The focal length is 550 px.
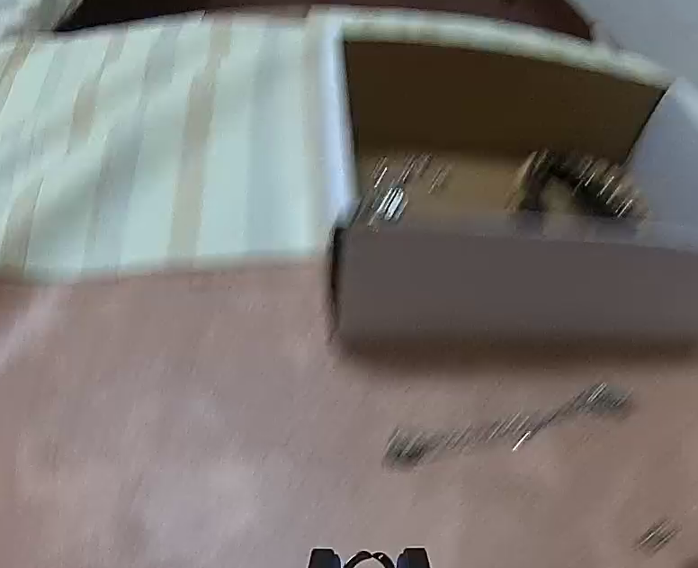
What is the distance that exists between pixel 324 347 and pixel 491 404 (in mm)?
68

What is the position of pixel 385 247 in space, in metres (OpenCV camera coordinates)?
(0.011, -0.011, 0.166)

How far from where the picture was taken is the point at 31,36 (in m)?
0.45

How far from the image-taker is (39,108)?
0.981 feet

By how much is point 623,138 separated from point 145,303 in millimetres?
258

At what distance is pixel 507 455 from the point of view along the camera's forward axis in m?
0.19

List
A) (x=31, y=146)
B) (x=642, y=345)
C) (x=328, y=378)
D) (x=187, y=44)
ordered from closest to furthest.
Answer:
(x=328, y=378) → (x=642, y=345) → (x=31, y=146) → (x=187, y=44)

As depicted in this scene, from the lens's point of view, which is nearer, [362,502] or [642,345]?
[362,502]

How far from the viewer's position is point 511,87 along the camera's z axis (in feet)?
0.83

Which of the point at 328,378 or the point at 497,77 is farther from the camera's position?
the point at 497,77

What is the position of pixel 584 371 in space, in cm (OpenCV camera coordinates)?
(9.8, 3.3, 21.4)

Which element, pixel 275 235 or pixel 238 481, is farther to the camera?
pixel 275 235

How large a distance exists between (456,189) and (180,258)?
5.31 inches

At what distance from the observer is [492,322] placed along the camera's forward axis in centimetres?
20.6

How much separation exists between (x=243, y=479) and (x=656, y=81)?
0.27 m

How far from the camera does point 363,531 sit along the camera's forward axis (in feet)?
0.56

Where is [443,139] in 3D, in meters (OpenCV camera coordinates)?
(0.048, -0.076, 0.278)

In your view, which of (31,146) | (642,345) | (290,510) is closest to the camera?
(290,510)

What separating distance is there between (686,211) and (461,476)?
0.18 meters

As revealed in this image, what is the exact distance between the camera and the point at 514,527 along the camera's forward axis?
173 millimetres

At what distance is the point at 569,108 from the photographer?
0.26 metres

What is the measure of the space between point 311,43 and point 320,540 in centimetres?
30.2

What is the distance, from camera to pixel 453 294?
18.9 cm
